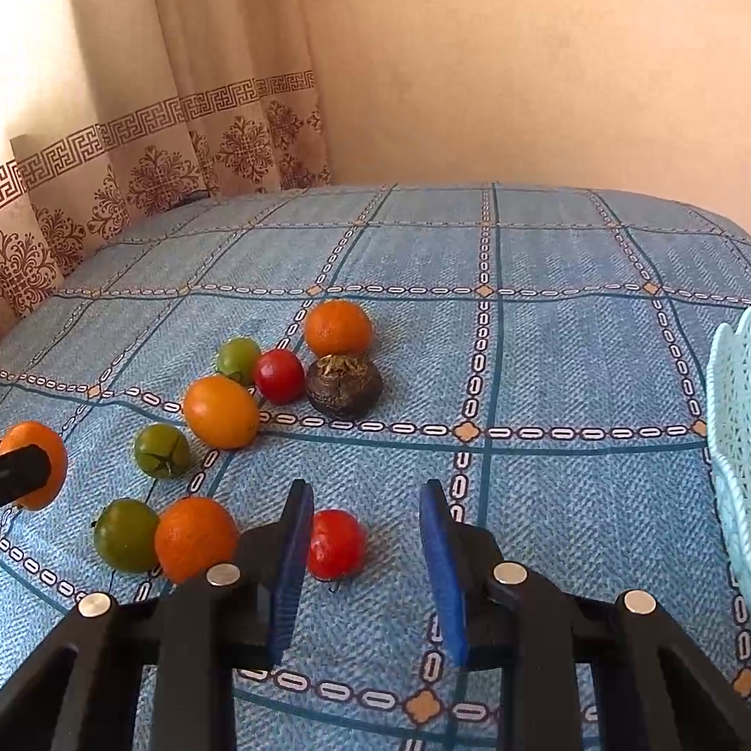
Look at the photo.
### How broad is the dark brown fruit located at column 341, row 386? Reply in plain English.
About 3.9 cm, judging by the image.

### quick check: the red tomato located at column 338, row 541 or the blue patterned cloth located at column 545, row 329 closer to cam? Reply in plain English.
the red tomato

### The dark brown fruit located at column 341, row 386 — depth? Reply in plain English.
Close to 21.7 cm.

